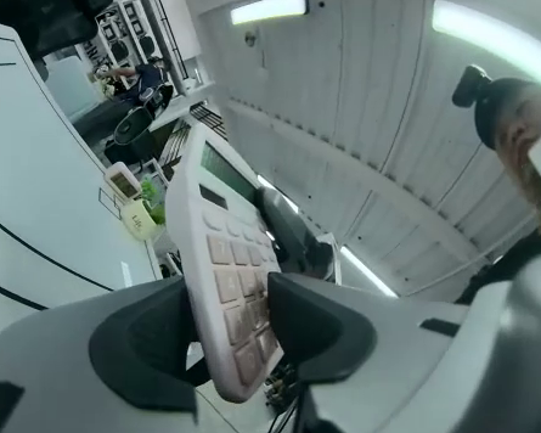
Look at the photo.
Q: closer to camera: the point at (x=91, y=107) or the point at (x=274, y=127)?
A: the point at (x=91, y=107)
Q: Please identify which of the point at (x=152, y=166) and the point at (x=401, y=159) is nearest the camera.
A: the point at (x=401, y=159)
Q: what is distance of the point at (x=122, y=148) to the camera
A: 1.51 meters
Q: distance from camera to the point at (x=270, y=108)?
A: 2.78 meters
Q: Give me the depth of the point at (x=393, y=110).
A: 1.46 meters
